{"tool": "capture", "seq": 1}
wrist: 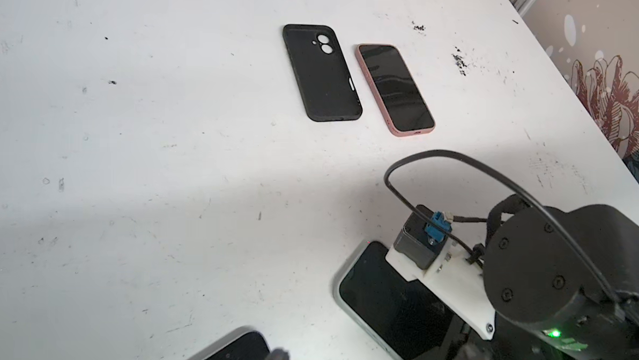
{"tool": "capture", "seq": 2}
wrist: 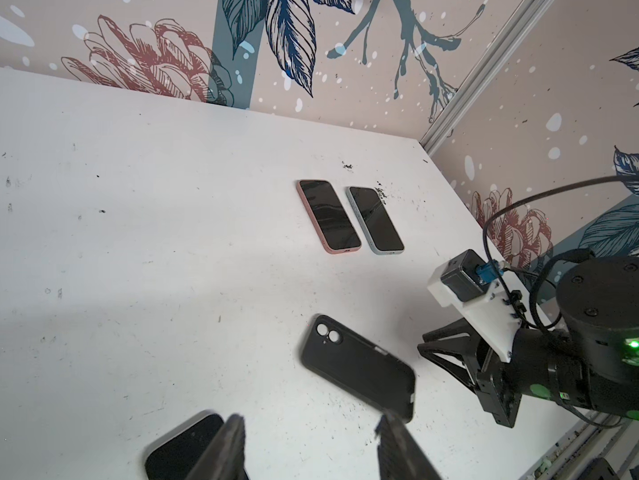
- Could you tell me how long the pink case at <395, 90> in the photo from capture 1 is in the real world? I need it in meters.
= 0.149
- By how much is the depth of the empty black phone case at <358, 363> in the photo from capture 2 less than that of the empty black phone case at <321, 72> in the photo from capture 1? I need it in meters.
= 0.082
